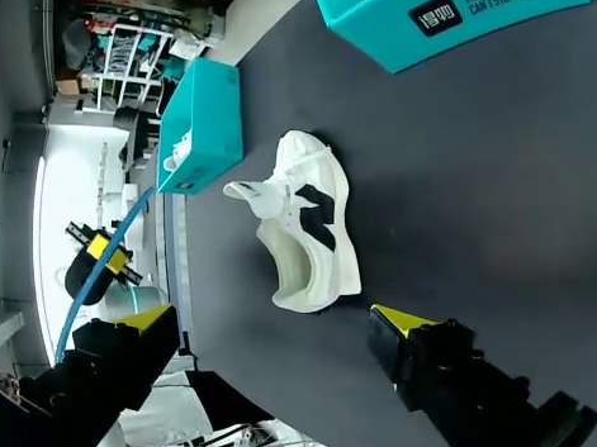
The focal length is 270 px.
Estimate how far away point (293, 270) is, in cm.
36.4
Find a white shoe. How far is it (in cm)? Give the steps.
Position in the image: (298, 204)
Opposite edges: (276, 165), (337, 299)
Size in the image = √((337 − 276)² + (299 − 165)²) = 147 px
Real size ≈ 21.2 cm
Depth = focal length × real size ÷ size in the image = 270 × 21.2 ÷ 147 = 38.9 cm
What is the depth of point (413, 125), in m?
0.30
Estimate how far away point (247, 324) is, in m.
0.62
